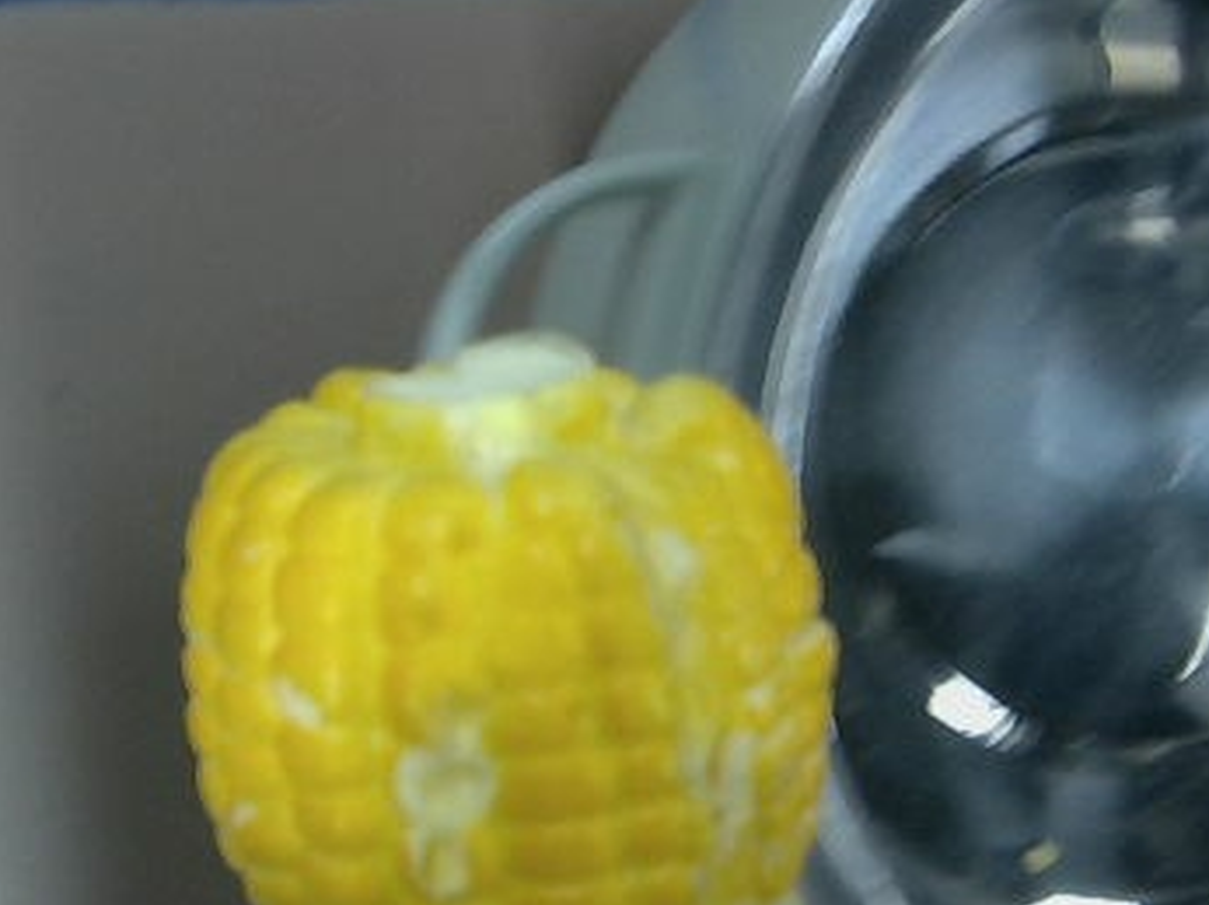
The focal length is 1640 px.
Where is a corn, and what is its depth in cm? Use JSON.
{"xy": [515, 651], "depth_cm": 11.5}
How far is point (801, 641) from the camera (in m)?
0.127
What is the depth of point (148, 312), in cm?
34.3
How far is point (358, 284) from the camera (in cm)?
34.6
